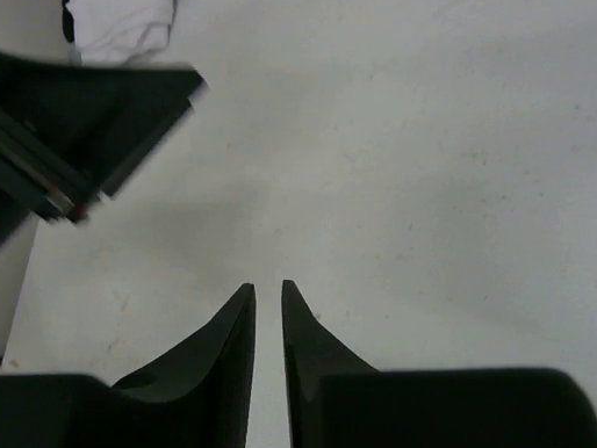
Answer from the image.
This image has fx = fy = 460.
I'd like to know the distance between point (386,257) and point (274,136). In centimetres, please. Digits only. 15.1
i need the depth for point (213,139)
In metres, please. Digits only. 0.437
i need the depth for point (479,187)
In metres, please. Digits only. 0.270
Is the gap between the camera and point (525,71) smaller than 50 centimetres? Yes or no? Yes.
